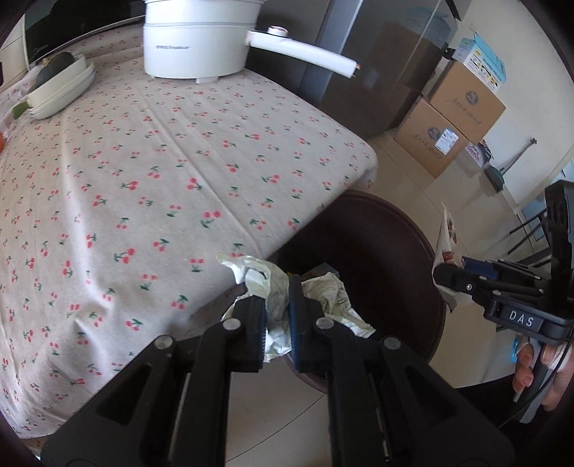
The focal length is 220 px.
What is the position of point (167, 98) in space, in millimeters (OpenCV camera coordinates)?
(-174, -202, 274)

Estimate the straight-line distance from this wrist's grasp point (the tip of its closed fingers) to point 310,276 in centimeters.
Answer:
29.5

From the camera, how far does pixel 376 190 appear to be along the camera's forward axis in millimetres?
731

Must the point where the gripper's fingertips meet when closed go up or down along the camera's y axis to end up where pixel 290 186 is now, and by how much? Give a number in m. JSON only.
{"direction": "up", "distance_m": 0.074}

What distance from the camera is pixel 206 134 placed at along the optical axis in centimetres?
23.8

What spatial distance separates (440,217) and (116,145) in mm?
1101

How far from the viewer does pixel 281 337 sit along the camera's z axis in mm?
101

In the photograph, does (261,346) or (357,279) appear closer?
(261,346)

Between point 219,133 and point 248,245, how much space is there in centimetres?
15.3

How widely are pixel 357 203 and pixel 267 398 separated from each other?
420mm

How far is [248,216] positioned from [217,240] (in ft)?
0.116

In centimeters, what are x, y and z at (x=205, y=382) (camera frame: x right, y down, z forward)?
(-2.0, 4.3, 4.8)

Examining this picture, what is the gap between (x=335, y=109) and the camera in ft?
1.700

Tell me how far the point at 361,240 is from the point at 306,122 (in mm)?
209

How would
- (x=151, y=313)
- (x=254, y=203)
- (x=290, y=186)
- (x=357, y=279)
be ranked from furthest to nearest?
(x=357, y=279)
(x=290, y=186)
(x=254, y=203)
(x=151, y=313)

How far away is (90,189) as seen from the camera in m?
0.160

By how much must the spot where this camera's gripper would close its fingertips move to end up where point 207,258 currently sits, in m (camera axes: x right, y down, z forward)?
(-0.052, -0.011, 0.026)

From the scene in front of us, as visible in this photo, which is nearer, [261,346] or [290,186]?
[261,346]

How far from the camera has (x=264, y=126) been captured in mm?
271

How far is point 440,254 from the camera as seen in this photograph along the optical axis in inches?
5.80

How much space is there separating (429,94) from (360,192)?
3.396 ft

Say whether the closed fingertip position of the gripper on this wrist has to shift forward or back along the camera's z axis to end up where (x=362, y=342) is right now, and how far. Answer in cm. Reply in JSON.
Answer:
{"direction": "back", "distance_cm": 5.8}

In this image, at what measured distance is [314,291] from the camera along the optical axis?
0.120m

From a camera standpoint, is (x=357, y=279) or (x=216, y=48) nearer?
(x=216, y=48)

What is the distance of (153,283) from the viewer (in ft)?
0.447

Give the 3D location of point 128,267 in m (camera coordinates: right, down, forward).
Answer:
(-0.112, 0.031, 0.136)

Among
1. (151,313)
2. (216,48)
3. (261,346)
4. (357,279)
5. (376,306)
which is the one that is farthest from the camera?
(357,279)
